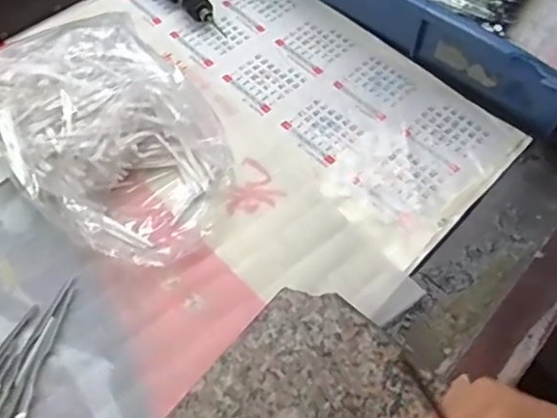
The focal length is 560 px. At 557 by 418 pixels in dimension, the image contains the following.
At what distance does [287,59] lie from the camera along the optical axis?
1.805ft

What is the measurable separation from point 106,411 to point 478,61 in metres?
0.41

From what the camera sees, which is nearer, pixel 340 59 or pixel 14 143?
pixel 14 143

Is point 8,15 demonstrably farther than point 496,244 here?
Yes

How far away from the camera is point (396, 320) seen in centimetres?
42.0

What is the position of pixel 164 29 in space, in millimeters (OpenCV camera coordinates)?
(-118, -187, 566)

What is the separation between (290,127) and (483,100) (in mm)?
190

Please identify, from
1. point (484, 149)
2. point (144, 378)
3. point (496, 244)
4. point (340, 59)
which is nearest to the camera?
point (144, 378)

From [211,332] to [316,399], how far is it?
0.09 metres

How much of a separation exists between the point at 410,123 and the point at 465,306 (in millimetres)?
177

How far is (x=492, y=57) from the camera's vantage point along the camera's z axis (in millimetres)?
470

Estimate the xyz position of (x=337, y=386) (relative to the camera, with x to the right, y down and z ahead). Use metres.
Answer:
(0.038, 0.110, 0.366)

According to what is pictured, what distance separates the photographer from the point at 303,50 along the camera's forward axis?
558 mm

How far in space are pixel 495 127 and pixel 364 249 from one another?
0.584 feet

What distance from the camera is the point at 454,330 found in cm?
41.7

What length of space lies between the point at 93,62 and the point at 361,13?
0.881ft

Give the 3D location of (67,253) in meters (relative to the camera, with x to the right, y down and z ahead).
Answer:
(-0.162, 0.033, 0.442)

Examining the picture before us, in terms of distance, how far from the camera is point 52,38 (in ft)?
1.54

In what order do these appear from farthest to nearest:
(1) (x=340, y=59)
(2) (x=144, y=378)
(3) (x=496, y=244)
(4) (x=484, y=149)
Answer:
(1) (x=340, y=59), (4) (x=484, y=149), (3) (x=496, y=244), (2) (x=144, y=378)

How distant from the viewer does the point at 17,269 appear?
0.44m

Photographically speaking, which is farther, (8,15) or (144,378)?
(8,15)

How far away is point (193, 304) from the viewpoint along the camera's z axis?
0.42m

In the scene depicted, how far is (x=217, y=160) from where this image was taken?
1.561 feet
